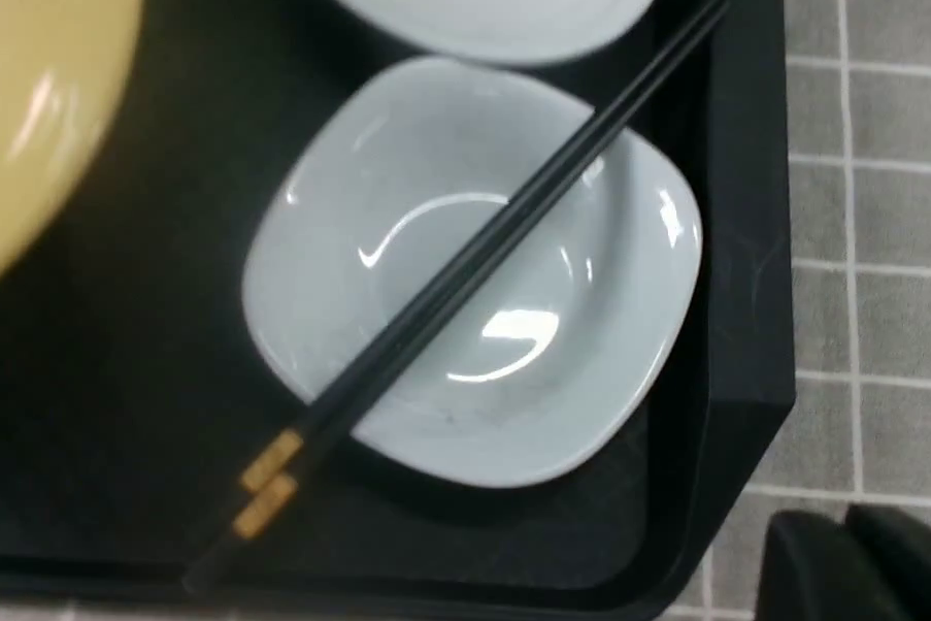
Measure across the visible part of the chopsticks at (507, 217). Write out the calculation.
Real span ≈ 22.6 cm
Edge pixels: (182, 581), (693, 11)
Span in the image = √((693 − 182)² + (581 − 11)²) = 766 px
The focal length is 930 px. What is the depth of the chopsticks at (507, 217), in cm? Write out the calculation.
Depth = focal length × real span ÷ span in the image = 930 × 22.6 ÷ 766 = 27.4 cm
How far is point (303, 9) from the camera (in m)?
0.32
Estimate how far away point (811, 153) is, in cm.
31.8
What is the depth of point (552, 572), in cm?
28.1
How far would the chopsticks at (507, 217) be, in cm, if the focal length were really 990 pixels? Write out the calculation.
Depth = focal length × real span ÷ span in the image = 990 × 22.6 ÷ 766 = 29.2 cm
